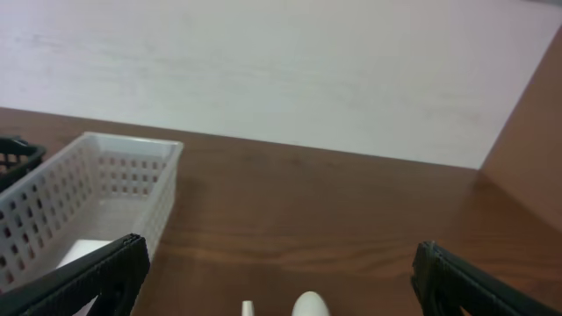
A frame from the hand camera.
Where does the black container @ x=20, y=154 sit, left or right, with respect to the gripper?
Left.
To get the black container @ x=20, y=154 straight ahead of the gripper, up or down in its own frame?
Down.
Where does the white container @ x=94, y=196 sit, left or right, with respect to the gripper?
Left.
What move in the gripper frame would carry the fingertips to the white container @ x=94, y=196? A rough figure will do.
Left: 25 cm, down: 13 cm, forward: 25 cm.
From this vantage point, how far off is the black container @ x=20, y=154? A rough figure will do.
31 cm.
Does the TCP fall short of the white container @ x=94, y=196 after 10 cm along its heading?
Yes.
